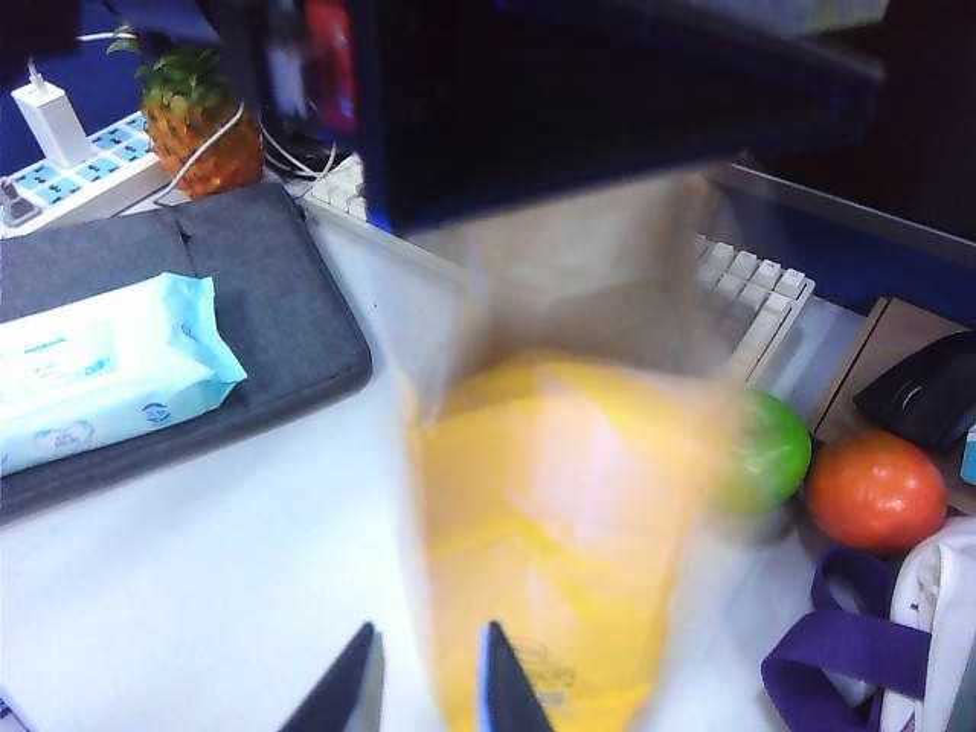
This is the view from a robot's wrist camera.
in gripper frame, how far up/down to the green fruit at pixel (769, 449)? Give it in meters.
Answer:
down 0.187 m
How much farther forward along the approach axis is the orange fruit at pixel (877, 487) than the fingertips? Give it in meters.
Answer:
0.248 m
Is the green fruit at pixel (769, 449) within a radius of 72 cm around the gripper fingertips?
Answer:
yes
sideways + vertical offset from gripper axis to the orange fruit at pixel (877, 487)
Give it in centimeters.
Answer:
right 22.3 cm / down 18.9 cm
